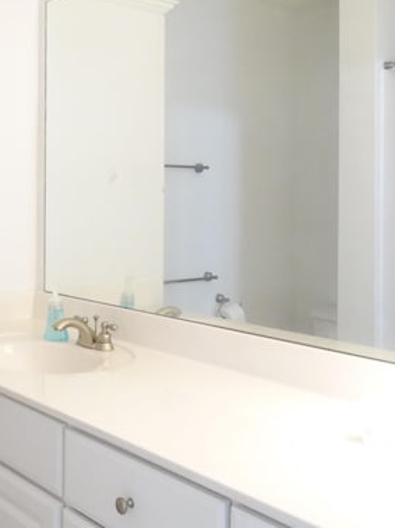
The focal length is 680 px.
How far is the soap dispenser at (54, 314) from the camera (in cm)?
209.4
